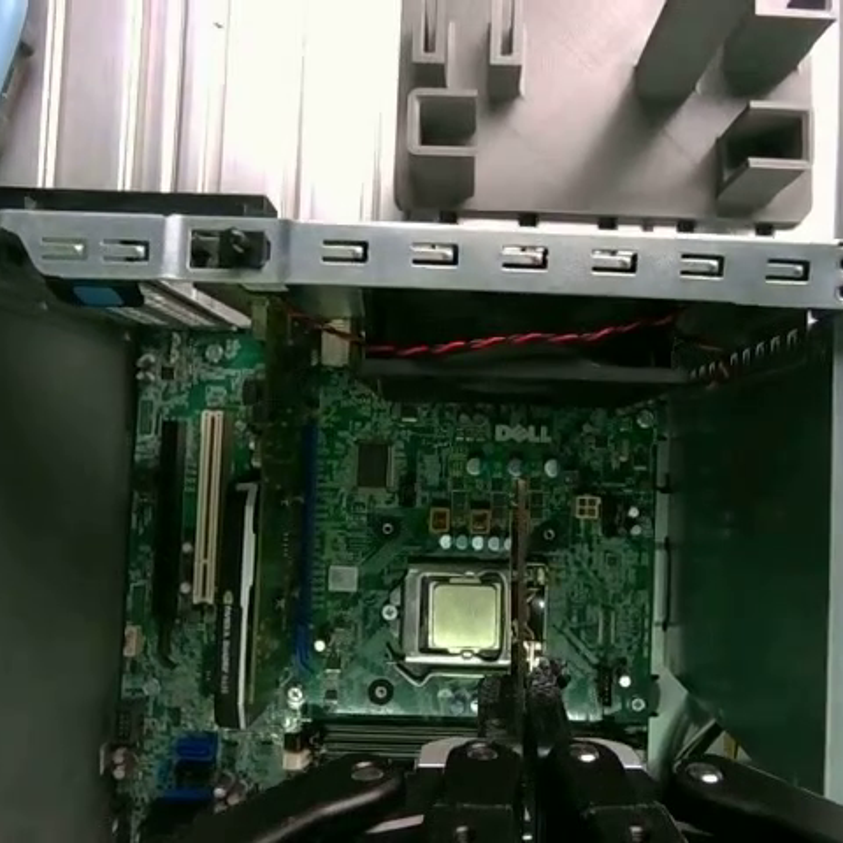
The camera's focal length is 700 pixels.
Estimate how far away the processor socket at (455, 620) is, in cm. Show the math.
Real size ≈ 4.6 cm
Opposite edges: (455, 666), (457, 564)
Apparent size = √((457 − 455)² + (666 − 564)²) = 102 px
Distance from the camera = focal length × real size / apparent size = 700 × 4.6 / 102 = 31.6 cm
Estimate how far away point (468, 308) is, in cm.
18.4
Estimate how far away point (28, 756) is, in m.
0.251
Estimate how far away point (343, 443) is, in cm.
32.5
